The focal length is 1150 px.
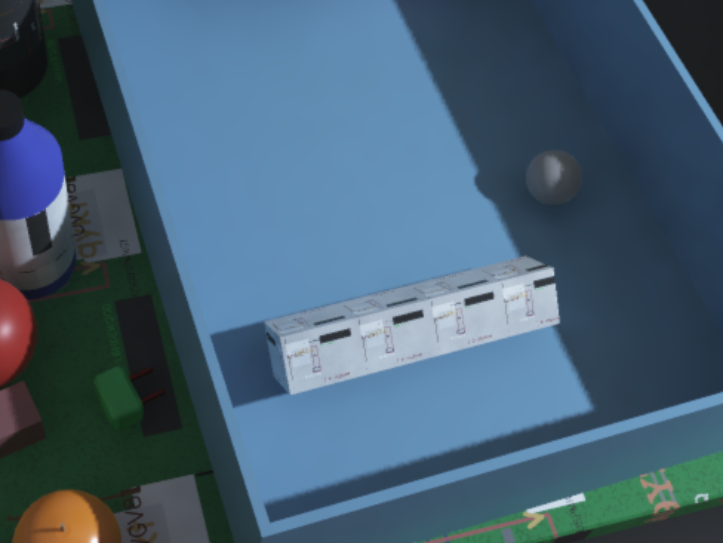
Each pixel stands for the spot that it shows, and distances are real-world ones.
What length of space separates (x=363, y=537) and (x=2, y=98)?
1.148ft

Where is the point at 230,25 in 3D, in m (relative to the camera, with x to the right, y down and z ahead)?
(-0.112, -0.210, 0.973)

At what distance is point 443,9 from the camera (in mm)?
1015

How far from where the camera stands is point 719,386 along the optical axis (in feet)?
2.834

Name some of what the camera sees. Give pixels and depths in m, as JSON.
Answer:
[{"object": "ball", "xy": [554, 177], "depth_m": 0.891}, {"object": "bottle", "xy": [17, 198], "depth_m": 0.713}, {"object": "charger", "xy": [122, 396], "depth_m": 0.769}]

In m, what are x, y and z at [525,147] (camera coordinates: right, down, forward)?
(0.133, -0.101, 0.950)

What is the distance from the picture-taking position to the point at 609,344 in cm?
86.8

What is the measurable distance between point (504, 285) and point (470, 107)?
208mm

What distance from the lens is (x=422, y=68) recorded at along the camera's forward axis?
97.7cm

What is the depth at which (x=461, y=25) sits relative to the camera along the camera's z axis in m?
1.008

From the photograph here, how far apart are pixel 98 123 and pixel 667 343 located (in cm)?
47.0

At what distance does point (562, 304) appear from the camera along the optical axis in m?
0.880

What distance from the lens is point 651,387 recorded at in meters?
0.855

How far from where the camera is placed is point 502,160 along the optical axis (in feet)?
3.084
